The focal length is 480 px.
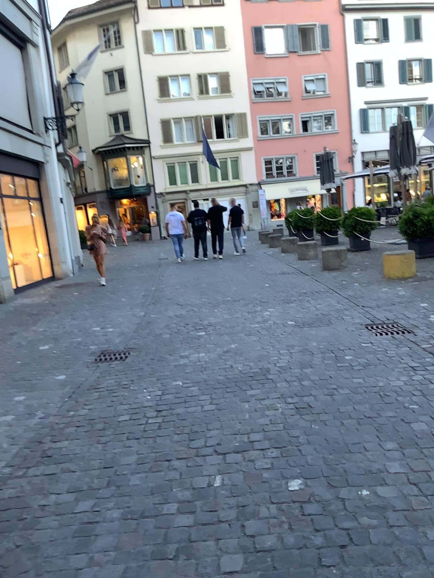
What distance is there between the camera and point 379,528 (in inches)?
74.6

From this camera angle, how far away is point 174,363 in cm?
454

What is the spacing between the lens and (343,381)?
3.57 meters

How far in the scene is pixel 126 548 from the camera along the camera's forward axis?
1.97 metres

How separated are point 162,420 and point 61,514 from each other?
1043 mm

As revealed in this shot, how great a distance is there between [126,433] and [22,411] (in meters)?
1.11

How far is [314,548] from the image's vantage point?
1.83 meters

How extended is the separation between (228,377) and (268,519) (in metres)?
1.95

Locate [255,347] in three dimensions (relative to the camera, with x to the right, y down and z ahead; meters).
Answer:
(0.39, 0.64, 4.72)

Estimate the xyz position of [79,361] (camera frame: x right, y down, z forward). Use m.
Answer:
(-1.40, 0.80, 4.91)

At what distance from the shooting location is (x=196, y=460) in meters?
2.60

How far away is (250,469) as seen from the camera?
2.44 metres

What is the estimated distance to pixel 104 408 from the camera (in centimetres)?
357

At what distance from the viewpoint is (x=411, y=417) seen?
2.85m

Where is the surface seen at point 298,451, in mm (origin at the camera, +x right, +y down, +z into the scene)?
(438, 900, 2566)

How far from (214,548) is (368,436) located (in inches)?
45.9

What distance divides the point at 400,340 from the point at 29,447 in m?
3.30
